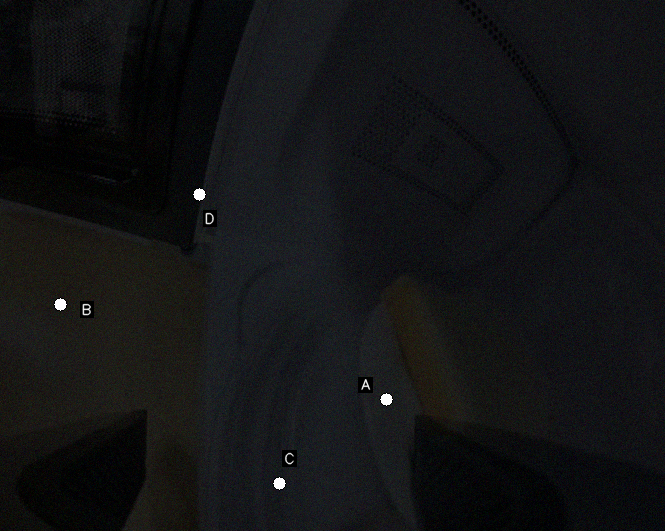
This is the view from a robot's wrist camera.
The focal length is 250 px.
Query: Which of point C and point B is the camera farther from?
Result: point B
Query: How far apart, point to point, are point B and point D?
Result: 11.4 centimetres
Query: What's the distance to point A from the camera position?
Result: 10.5 centimetres
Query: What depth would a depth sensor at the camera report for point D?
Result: 13.8 centimetres
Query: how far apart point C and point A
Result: 5.7 centimetres
